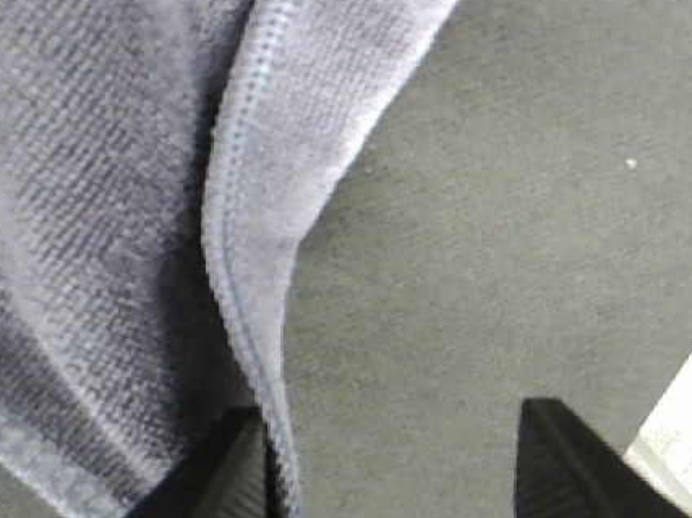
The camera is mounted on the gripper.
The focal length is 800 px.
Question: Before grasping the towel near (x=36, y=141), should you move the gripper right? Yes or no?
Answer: no

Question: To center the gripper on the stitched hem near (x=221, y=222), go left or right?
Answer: left

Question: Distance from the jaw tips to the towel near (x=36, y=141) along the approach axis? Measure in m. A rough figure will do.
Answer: ~0.01 m

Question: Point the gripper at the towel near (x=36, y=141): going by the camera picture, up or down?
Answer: up

